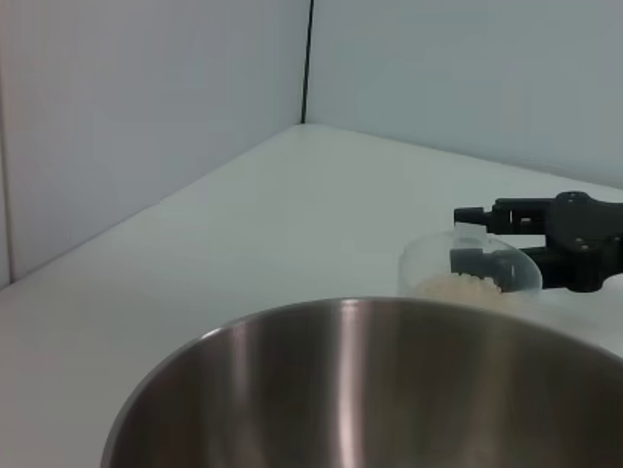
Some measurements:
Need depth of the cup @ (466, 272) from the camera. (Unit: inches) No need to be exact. about 20 in
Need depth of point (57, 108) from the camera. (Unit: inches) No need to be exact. about 22 in
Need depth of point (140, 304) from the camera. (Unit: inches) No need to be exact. about 22 in
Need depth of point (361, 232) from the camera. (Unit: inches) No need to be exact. about 27 in
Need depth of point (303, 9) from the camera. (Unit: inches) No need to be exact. about 33 in
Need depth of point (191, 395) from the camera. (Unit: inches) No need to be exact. about 14 in
